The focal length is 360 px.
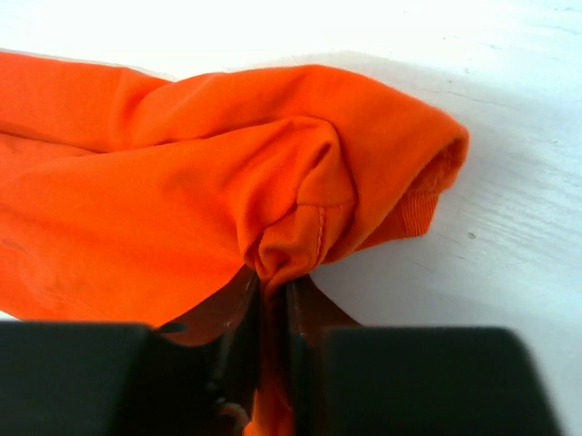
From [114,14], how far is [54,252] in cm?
12.2

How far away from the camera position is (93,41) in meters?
0.18

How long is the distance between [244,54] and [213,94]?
0.095 feet

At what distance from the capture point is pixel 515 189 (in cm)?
11.7

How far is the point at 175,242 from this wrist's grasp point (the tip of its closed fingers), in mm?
45

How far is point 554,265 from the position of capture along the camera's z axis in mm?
116

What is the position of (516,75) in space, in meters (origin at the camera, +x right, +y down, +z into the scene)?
(0.072, -0.047, 0.113)

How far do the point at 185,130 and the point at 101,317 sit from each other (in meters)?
0.11

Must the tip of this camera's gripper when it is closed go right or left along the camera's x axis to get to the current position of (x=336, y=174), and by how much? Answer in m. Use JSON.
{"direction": "right", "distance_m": 0.021}

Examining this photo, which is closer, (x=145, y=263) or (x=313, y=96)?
(x=313, y=96)

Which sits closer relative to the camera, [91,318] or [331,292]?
[331,292]

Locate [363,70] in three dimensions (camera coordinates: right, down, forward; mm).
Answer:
(27, -57, 131)

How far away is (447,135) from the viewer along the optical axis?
0.358 feet

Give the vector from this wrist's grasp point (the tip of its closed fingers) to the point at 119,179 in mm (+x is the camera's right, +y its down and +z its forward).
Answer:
(-67, -35, 2)

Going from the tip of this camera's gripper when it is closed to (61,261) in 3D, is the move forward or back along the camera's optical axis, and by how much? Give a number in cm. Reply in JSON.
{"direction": "forward", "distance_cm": 2.7}

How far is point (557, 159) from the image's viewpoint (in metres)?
0.11

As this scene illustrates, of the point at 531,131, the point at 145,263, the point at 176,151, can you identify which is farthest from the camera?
the point at 145,263

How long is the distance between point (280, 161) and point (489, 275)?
0.08 metres

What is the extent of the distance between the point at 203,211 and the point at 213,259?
0.077 feet

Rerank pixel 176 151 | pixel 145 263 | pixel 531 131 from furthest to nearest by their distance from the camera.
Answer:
pixel 145 263 > pixel 176 151 > pixel 531 131

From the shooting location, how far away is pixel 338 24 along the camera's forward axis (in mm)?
132

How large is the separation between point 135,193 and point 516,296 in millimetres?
150

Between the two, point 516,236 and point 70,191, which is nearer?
point 516,236

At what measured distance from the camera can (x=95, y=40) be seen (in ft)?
0.59

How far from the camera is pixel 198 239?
149 millimetres

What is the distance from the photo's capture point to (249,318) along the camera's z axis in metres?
0.09

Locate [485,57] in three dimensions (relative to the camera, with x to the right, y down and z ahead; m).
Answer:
(0.064, -0.055, 0.116)
